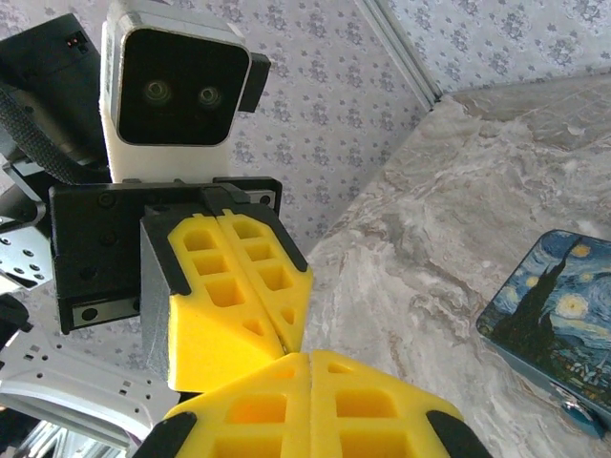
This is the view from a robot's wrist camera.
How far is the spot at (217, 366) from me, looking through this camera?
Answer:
11.0 cm
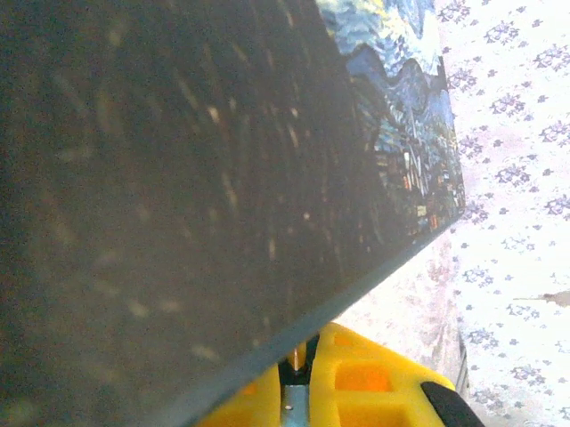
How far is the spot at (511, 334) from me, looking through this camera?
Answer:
60.8 cm
